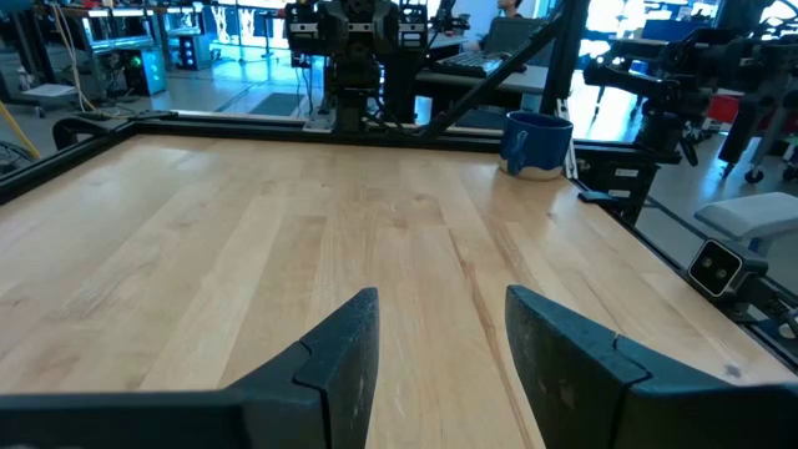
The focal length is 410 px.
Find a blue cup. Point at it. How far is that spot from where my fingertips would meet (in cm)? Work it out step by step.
Where the fingertips would meet: pixel (439, 299), depth ~ 11.0 cm
Blue cup: pixel (536, 139), depth ~ 59.8 cm
Ahead = object depth - fingertip depth = 59.8 - 11.0 = 48.8 cm
Right of the fingertips ~ 18.9 cm
Down from the fingertips ~ -15.3 cm
Straight-line distance = sqrt(ahead**2 + right**2 + down**2) = sqrt(48.8**2 + 18.9**2 + (-15.3)**2) = 54.5 cm
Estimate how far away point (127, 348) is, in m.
0.271
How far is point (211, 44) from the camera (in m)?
4.348
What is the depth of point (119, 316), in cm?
29.8
